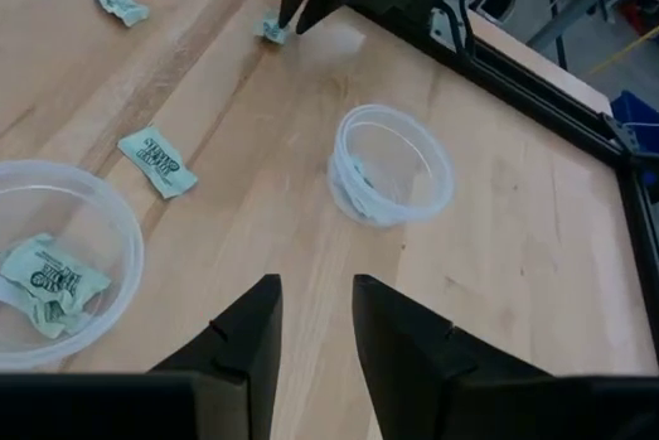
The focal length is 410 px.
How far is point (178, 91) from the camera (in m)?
0.346
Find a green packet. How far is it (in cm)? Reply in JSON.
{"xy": [39, 267], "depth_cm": 23.1}
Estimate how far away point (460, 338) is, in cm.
6.9
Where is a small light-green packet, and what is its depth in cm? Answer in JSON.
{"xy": [145, 148], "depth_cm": 30.2}
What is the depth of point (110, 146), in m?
0.298
